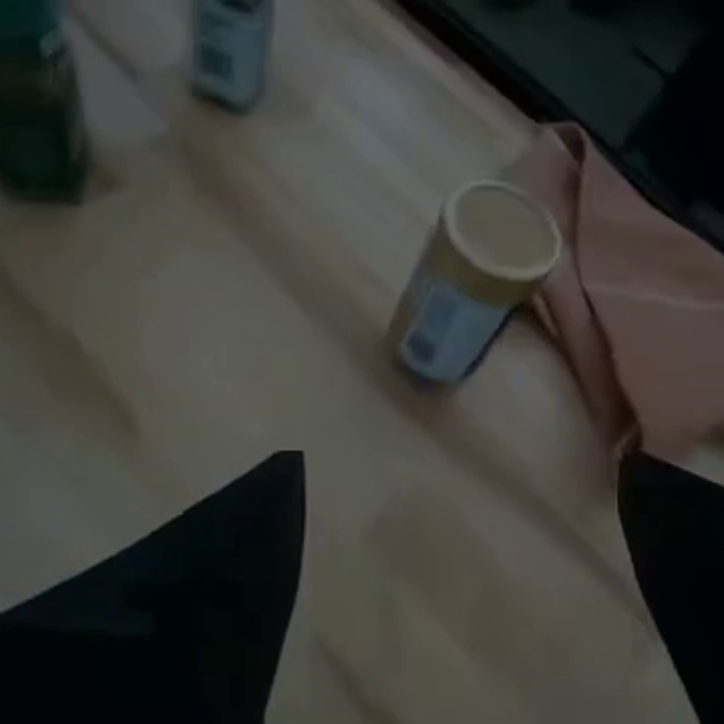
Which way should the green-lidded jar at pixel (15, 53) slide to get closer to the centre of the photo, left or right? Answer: Right
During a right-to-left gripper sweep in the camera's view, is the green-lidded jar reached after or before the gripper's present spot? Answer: After
